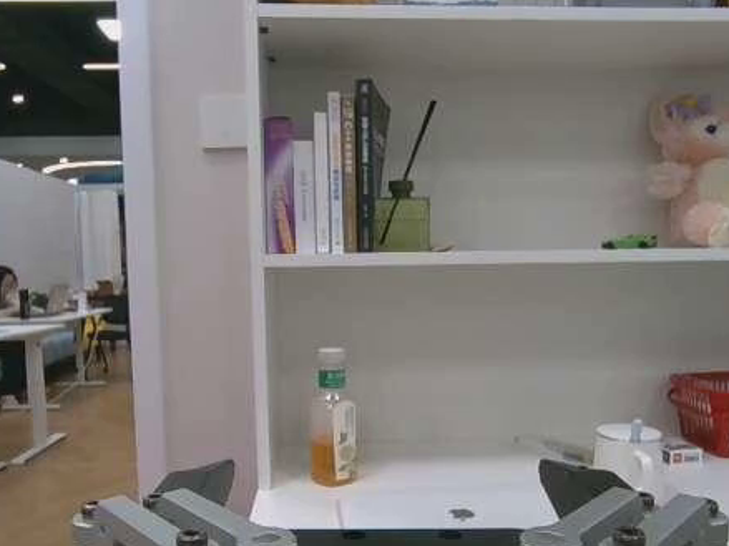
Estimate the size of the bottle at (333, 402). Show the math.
Physical size ≈ 20.3 cm
Edges: (333, 347), (333, 485)
Size in pixels = 485 - 347 = 138 px
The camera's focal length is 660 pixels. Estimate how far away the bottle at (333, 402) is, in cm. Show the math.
Distance = focal length × physical size / size in pixels = 660 × 20.3 / 138 = 97.1 cm
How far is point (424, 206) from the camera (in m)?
1.04
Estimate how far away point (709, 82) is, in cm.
116.6
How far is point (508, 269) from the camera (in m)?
1.18
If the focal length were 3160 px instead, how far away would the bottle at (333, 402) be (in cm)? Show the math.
Distance = focal length × physical size / size in pixels = 3160 × 20.3 / 138 = 464.8 cm
